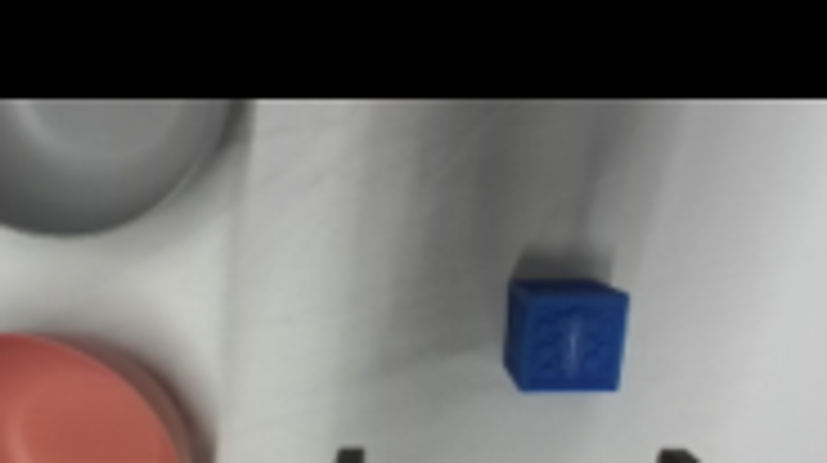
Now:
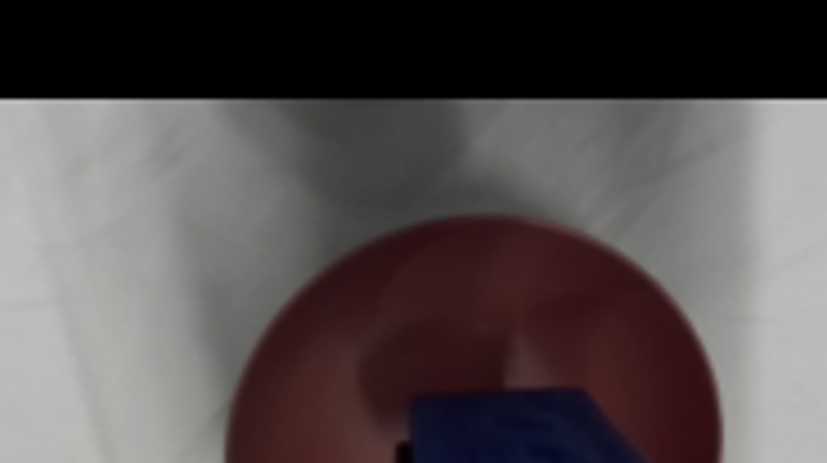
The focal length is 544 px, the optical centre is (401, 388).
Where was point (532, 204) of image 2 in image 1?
[163, 320]
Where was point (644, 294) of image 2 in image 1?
[151, 408]
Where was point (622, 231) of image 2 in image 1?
[222, 354]
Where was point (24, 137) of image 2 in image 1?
out of view
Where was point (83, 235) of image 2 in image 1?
out of view
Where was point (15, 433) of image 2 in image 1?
out of view
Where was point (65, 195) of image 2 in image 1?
out of view
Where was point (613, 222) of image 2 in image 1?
[216, 347]
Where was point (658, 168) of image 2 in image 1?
[249, 323]
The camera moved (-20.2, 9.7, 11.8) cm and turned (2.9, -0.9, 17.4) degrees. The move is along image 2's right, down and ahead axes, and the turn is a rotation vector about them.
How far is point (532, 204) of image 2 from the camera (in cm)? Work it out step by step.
Same point in image 1: (163, 320)
Lens distortion: small
With the camera's turn undone = (163, 320) rotated by (-2.9, 0.9, -17.4) degrees = (168, 420)
Parallax in x = 168 - 532 = -364 px
Pixels from centre = 168 - 401 = -233 px
Depth = (focal length * move right - pixels from centre * move ahead) / parallax = (544 * (-20.2) - (-233) * 11.8) / (-364) = (-10988.8 - (-2749.4)) / (-364) = -8239.4 / (-364) = 22.6 cm
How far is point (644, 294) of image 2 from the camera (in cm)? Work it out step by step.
Same point in image 1: (151, 408)
Lens distortion: small
With the camera's turn undone = (151, 408) rotated by (-2.9, 0.9, -17.4) degrees = (181, 508)
Parallax in x = 181 - 644 = -463 px
Pixels from centre = 181 - 401 = -220 px
Depth = (focal length * move right - pixels from centre * move ahead) / parallax = (544 * (-20.2) - (-220) * 11.8) / (-463) = (-10988.8 - (-2596)) / (-463) = -8392.8 / (-463) = 18.1 cm
